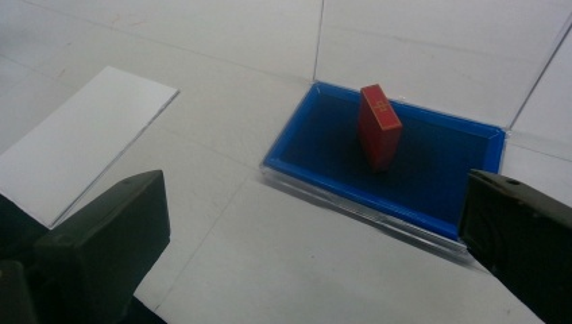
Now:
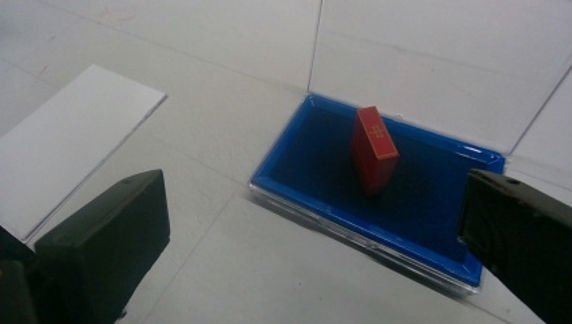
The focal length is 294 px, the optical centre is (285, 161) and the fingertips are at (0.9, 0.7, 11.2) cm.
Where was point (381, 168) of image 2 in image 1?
[386, 140]
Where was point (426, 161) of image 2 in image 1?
[429, 138]
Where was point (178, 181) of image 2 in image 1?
[193, 168]
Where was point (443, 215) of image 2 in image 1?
[447, 186]
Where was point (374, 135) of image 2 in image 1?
[378, 109]
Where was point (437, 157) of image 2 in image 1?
[440, 134]
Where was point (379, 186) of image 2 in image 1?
[385, 160]
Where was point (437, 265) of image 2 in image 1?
[444, 232]
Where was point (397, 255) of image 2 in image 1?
[405, 226]
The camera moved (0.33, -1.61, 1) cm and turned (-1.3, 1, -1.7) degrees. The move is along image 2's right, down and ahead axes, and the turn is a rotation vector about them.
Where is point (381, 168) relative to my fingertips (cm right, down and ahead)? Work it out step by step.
Match in image 1: (386, 140)
Lens distortion: small
Corrected for the turn = (386, 140) rotated by (1.3, -1, 1.7) degrees = (381, 136)
Parallax in y = 136 - 168 = -32 px
Pixels from centre = 136 - 161 = -25 px
Depth = (focal length * move down - pixels from centre * move ahead) / parallax = (294 * (-1.61) - (-25) * 1) / (-32) = (-473.34 - (-25)) / (-32) = -448.34 / (-32) = 14.0 cm
Right of the camera = (x - centre x) * depth / focal length = (381 - 285) * 14.0 / 294 = 4.6 cm
Down from the camera = (y - centre y) * depth / focal length = (168 - 161) * 14.0 / 294 = 0.3 cm
Offset = (right, down, depth) - fingertips = (4.6, 0.3, 14.0) - (0.9, 0.7, 11.2) = (3.7, -0.4, 2.8) cm
Is that point where the fingertips would close? no
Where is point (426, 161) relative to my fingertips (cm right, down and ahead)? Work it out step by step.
Match in image 1: (429, 138)
Lens distortion: small
Corrected for the turn = (429, 138) rotated by (1.3, -1, 1.7) degrees = (424, 136)
Parallax in y = 136 - 161 = -25 px
Pixels from centre = 136 - 161 = -25 px
Depth = (focal length * move down - pixels from centre * move ahead) / parallax = (294 * (-1.61) - (-25) * 1) / (-25) = (-473.34 - (-25)) / (-25) = -448.34 / (-25) = 17.9 cm
Right of the camera = (x - centre x) * depth / focal length = (426 - 285) * 17.9 / 294 = 8.6 cm
Down from the camera = (y - centre y) * depth / focal length = (161 - 161) * 17.9 / 294 = 0.0 cm
Offset = (right, down, depth) - fingertips = (8.6, 0.0, 17.9) - (0.9, 0.7, 11.2) = (7.7, -0.7, 6.7) cm
Is that point where the fingertips would close? no
